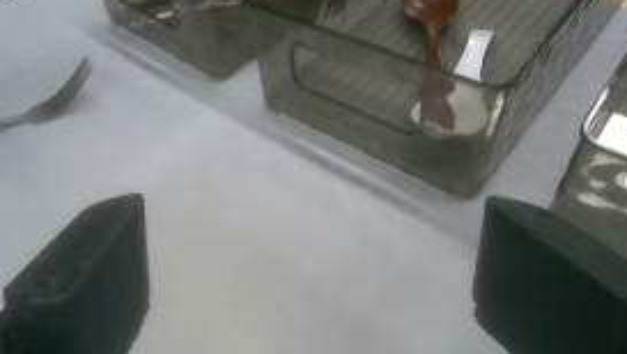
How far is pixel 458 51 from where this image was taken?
1.187ft

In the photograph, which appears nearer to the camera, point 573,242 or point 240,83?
point 573,242

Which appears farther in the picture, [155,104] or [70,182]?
[155,104]

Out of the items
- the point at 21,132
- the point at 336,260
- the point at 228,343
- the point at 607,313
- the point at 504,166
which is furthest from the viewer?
the point at 21,132

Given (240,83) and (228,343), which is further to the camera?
(240,83)

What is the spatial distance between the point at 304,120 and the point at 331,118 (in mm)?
24

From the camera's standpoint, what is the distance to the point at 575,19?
0.272 metres

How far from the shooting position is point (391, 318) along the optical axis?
0.765 ft

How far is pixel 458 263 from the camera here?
0.824ft

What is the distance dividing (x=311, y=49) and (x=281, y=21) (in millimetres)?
23

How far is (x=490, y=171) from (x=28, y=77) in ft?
1.131

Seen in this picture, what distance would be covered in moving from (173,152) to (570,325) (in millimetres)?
270

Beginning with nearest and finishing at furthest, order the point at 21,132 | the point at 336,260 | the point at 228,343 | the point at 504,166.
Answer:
the point at 228,343 → the point at 336,260 → the point at 504,166 → the point at 21,132

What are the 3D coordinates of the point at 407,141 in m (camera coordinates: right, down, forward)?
(0.049, -0.019, 0.270)

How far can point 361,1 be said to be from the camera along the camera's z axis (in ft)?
1.279

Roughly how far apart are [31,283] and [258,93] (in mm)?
294

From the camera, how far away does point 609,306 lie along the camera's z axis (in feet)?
0.234

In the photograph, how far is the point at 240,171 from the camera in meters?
0.300

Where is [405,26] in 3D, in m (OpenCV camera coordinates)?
(0.068, -0.114, 0.389)

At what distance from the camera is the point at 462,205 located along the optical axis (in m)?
0.275

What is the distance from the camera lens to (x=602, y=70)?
13.52 inches

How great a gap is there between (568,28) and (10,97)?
1.223 feet

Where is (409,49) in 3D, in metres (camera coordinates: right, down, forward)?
(0.068, -0.092, 0.371)
